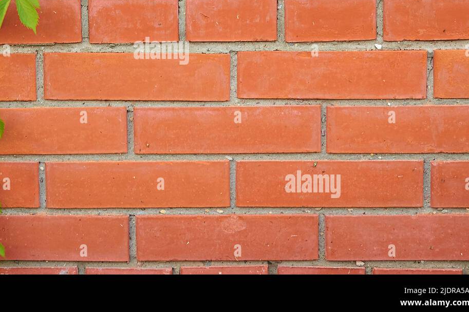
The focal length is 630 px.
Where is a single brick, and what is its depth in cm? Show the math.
Location: (332, 75)
Edge pixels: (239, 75), (426, 73)
Span in the image = √((426 - 239)² + (75 - 73)²) = 187 px
Real span ≈ 25.0 cm
Distance = focal length · real span / span in the image = 630 · 25.0 / 187 = 84.2 cm
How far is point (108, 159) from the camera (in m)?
0.87
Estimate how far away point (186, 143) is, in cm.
85.9
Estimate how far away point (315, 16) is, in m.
0.84
